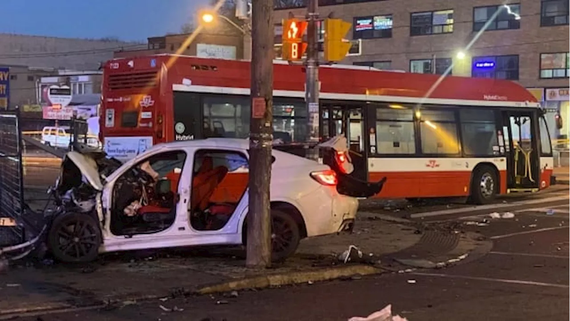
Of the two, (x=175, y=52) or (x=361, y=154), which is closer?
(x=361, y=154)

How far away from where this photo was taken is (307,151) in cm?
1423

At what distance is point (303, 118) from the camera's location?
57.5ft

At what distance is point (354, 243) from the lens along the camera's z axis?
1291 cm

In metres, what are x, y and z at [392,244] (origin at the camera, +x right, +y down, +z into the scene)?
(1.81, 1.41, 12.84)

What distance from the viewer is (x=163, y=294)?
27.4 feet

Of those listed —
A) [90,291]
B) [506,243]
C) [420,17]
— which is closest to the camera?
[90,291]

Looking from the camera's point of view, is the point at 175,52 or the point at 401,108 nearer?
the point at 401,108

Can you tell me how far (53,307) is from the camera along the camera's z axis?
25.3 feet

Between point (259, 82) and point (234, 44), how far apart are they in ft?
202

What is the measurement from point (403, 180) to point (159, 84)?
666cm

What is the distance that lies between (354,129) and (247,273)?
9.89 m

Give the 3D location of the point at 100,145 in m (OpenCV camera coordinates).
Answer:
(-4.01, -0.33, 16.72)

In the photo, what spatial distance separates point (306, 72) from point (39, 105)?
62863 millimetres

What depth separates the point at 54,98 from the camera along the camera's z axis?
34750mm

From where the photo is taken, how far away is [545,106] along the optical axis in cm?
4788

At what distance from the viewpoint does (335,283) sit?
9.45 metres

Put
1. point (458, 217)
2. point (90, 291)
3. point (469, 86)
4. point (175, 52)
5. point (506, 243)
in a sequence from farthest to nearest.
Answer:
point (175, 52) > point (469, 86) > point (458, 217) > point (506, 243) > point (90, 291)

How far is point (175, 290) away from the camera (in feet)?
27.7

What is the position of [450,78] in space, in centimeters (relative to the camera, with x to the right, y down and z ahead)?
(441, -217, 2042)

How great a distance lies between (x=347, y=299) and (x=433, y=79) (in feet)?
41.6

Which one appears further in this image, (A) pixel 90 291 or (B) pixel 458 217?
(B) pixel 458 217

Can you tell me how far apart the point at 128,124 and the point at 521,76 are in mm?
37696
